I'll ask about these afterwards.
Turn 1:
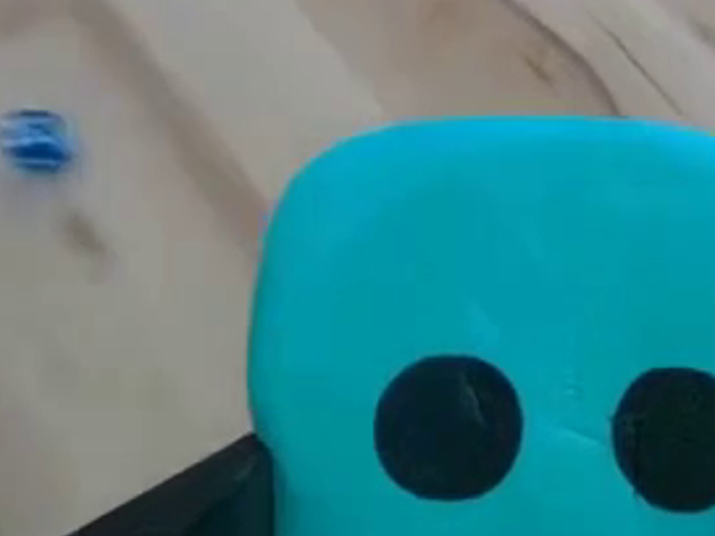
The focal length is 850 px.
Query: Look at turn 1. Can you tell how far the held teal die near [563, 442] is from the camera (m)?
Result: Around 0.096 m
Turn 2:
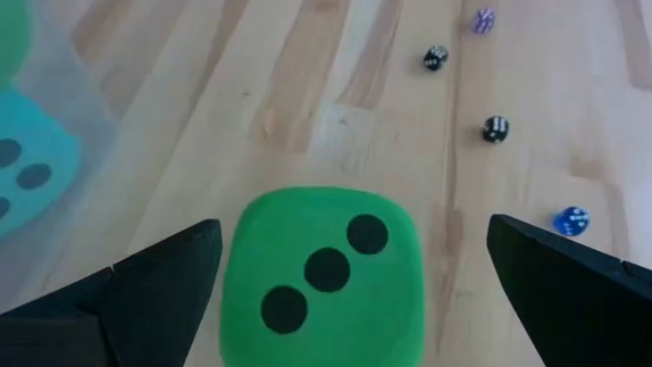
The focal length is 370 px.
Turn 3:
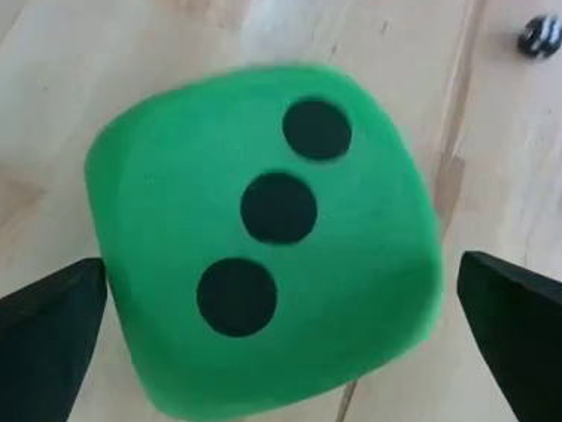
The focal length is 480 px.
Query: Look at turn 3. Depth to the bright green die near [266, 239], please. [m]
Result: Around 0.108 m
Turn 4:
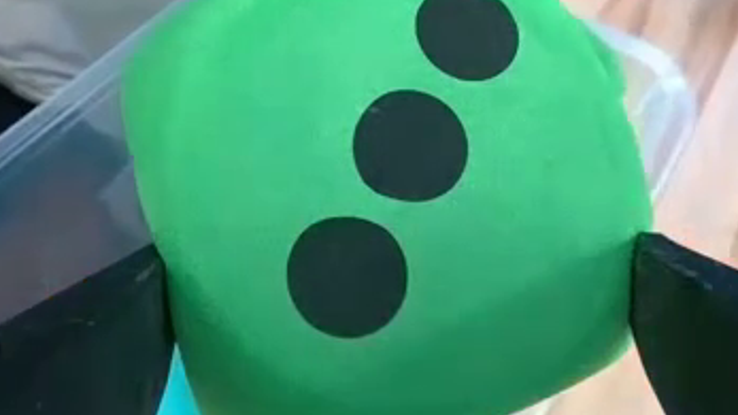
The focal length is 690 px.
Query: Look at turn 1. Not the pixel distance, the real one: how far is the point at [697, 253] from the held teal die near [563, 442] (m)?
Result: Around 0.028 m
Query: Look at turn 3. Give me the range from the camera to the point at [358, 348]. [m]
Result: Around 0.108 m
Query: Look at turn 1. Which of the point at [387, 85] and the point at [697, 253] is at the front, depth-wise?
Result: The point at [697, 253]
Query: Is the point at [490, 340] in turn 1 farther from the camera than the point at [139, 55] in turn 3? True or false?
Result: False
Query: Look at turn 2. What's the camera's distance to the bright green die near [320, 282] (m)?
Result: Around 0.140 m
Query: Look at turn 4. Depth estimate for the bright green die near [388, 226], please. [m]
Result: Around 0.102 m
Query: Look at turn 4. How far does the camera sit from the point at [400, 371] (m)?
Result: Around 0.102 m
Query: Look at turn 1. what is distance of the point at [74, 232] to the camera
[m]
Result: Around 0.270 m
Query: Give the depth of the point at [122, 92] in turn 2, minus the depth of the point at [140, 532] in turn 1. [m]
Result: 0.191 m
